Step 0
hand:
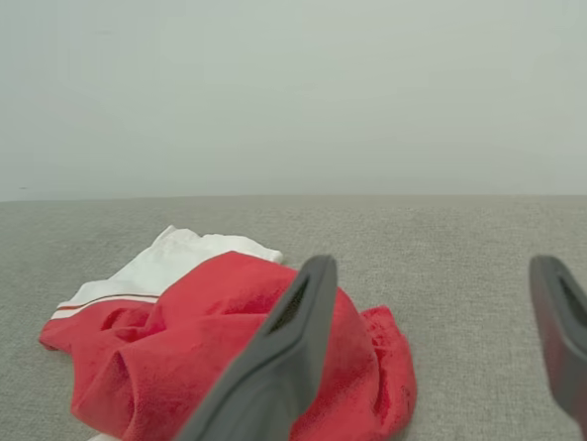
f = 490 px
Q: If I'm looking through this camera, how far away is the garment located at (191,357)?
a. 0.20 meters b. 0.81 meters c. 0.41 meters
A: a.
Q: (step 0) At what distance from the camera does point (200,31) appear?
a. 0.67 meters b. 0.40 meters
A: a.
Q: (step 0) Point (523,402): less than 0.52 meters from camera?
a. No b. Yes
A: b.
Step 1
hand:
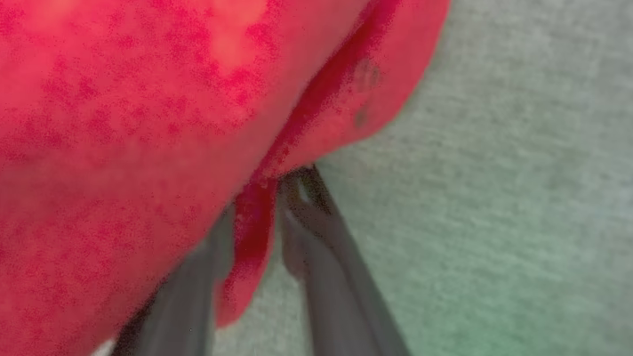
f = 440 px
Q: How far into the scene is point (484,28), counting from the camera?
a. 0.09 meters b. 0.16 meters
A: a.
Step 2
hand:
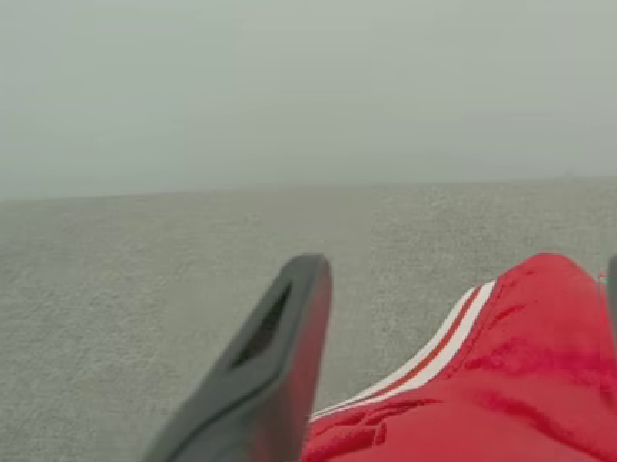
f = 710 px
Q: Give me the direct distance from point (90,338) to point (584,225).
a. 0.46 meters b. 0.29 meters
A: b.
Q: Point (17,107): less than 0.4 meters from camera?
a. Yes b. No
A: b.
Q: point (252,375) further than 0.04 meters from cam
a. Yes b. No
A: a.
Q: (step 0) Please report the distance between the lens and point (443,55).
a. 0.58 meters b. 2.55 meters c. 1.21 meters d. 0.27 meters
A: a.
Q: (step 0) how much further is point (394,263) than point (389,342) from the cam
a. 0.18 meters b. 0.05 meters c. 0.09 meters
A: c.
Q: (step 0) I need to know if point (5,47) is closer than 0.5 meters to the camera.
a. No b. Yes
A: a.
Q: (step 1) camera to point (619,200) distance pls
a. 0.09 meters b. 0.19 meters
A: a.
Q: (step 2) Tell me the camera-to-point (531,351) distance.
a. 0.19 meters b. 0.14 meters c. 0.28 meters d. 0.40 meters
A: c.
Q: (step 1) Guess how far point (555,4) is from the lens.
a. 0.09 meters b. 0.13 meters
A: a.
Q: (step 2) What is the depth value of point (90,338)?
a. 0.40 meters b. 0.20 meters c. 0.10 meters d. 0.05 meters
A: a.
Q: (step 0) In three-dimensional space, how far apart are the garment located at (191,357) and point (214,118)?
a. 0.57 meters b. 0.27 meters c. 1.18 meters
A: a.
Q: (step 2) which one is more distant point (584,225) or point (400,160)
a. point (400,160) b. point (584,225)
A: a.
